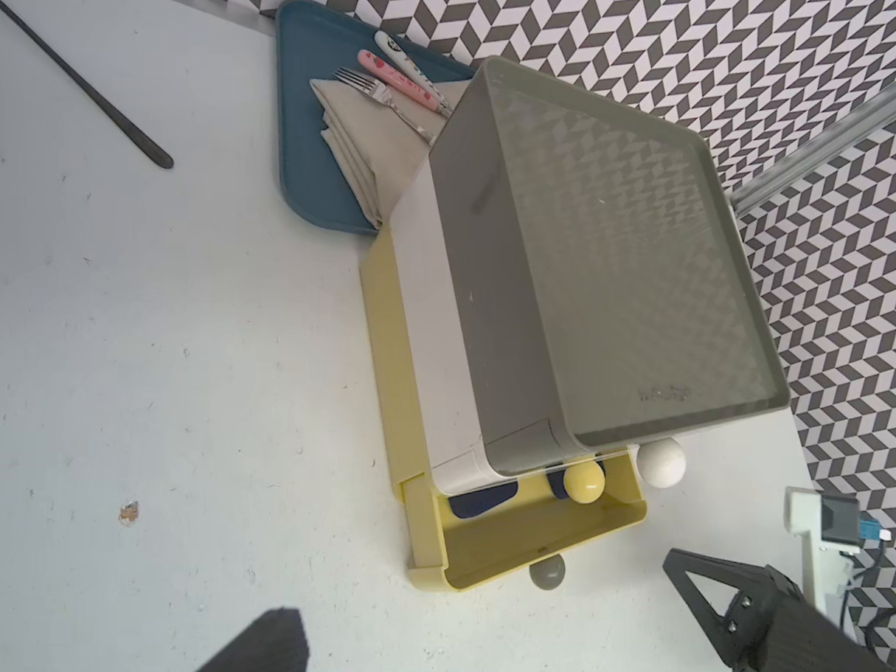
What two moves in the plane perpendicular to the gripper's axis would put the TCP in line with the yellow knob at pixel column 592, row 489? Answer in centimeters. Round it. right 6 centimeters / down 16 centimeters
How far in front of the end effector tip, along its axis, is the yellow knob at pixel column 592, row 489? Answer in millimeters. 207 millimeters
